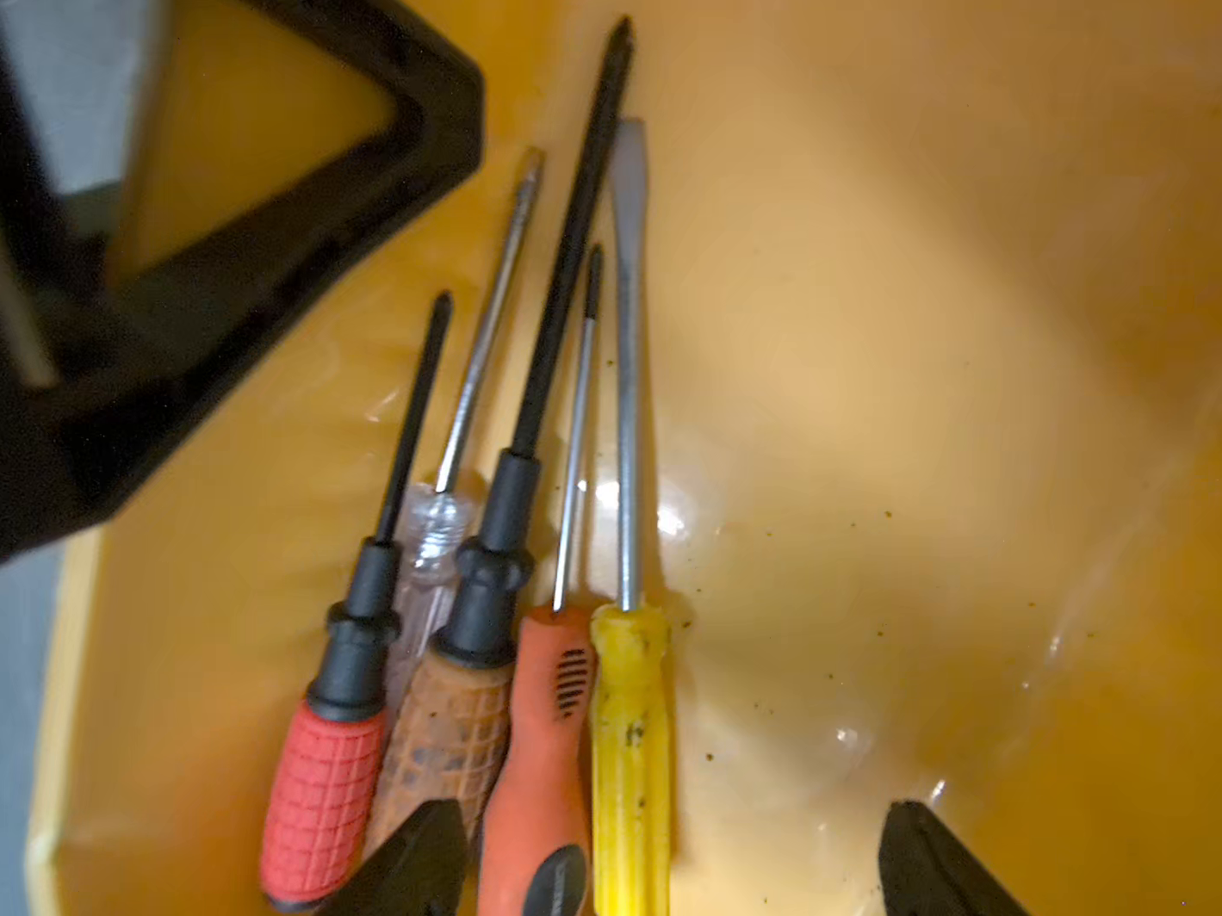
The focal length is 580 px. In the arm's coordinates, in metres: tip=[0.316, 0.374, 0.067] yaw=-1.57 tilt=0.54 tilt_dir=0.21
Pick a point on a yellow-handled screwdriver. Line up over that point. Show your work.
Yellow-handled screwdriver: at (629, 626)
Spot straight below the gripper: (672, 765)
Error right in the picture ≈ -0.009 m
Error up in the picture ≈ 0.029 m
Picture right, in the arm's axes = (cos(yaw), sin(yaw)) = (cos(-1.57), sin(-1.57)) = (0.001, -1.000)
Picture up, in the arm's axes = (-sin(yaw), cos(yaw)) = (1.000, 0.001)
Move = error right · picture right + error up · picture up = -0.009 · (0.001, -1.000) + 0.029 · (1.000, 0.001) = (0.029, 0.009) m
Target = tip + move = (0.316, 0.374) + (0.029, 0.009) = (0.345, 0.383) m
Length of the move = √(0.029² + 0.009²) = 0.030 m
Lined up before moving (within 0.02 m)? 0.030 ≥ 0.02, so no
